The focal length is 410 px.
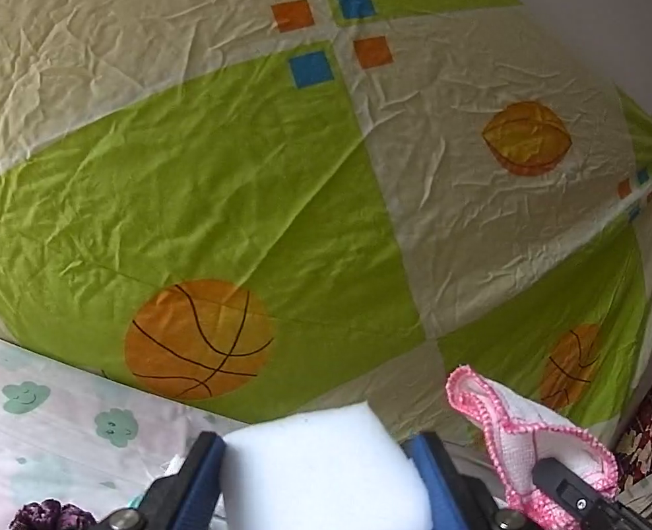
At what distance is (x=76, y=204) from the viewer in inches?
12.92

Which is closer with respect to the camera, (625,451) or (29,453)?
(29,453)

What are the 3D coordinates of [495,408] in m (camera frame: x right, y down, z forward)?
(0.090, 0.072, 0.188)

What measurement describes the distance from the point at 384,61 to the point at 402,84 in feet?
0.10

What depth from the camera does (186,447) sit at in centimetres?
34.1

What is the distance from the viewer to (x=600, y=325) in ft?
1.85

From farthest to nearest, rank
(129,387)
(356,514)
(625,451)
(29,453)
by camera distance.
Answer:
(625,451) → (129,387) → (29,453) → (356,514)

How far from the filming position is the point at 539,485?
17.5 cm

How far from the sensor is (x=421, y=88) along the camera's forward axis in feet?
1.35

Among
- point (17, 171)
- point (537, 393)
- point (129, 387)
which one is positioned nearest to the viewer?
point (17, 171)

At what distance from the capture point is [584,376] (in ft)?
1.89

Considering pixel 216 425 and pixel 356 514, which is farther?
pixel 216 425

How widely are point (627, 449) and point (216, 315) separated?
35.11 inches

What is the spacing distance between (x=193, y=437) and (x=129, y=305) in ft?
0.48

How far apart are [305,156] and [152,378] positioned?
0.28 meters

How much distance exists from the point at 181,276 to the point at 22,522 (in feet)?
0.86

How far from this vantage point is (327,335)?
428 mm

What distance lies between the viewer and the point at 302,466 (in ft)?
0.34

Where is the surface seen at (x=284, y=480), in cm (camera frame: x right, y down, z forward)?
(-1.2, 5.9, 9.9)

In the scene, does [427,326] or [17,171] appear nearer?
[17,171]

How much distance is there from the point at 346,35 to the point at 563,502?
43.9 centimetres

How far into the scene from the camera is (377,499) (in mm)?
91

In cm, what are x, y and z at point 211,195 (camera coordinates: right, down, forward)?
(-10.6, -6.7, 36.4)
